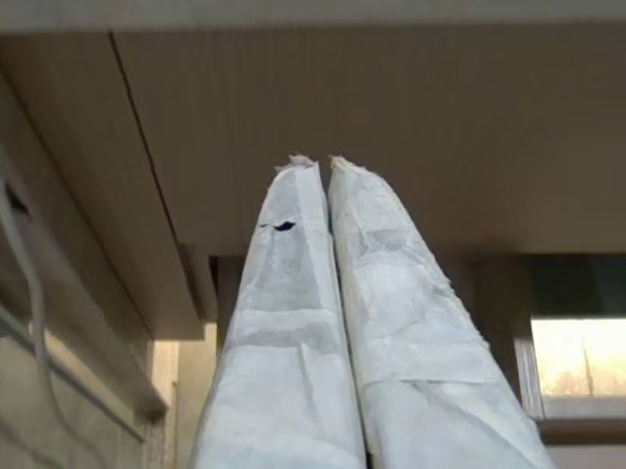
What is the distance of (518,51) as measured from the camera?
373 mm

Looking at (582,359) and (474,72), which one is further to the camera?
(582,359)

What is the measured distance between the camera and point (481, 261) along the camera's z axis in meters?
0.783

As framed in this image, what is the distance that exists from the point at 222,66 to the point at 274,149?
92 mm

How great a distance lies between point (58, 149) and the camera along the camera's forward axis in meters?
0.447

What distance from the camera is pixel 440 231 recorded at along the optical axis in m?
0.591

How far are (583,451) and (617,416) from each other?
0.121 metres

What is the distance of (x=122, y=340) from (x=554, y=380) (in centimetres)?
46.4

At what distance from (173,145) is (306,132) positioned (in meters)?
0.079

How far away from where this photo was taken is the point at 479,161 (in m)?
0.482

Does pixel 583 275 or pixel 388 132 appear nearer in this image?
pixel 388 132

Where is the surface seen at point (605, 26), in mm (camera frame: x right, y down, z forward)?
(132, -94, 358)

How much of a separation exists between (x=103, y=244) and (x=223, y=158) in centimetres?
17.2

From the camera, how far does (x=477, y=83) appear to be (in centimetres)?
39.7

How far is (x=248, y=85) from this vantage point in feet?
1.276

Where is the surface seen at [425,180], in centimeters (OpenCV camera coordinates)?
(7.1, -3.4, 50.4)

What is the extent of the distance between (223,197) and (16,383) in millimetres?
180

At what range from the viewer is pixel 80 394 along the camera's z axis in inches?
24.84

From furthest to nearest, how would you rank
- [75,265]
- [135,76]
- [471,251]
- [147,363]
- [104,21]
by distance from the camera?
[147,363], [471,251], [75,265], [135,76], [104,21]

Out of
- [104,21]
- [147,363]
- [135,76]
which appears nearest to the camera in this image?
[104,21]

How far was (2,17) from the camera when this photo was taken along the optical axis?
28.6 cm

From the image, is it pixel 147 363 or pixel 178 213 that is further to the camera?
pixel 147 363

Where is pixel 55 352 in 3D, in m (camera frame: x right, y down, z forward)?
(-0.190, 0.088, 0.546)
